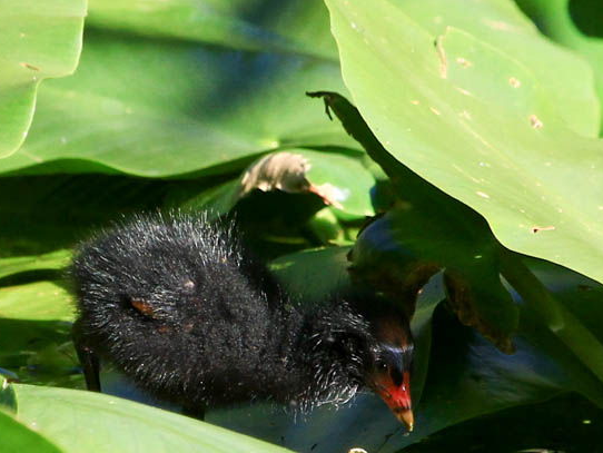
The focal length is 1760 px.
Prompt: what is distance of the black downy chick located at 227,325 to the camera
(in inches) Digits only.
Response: 24.0

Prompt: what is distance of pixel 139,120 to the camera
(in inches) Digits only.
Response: 28.9

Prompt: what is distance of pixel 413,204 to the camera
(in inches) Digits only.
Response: 21.6

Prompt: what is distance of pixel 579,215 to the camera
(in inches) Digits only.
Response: 19.3

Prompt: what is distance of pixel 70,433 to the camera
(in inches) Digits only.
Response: 15.5

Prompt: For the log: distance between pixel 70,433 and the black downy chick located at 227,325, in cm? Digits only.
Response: 21.8

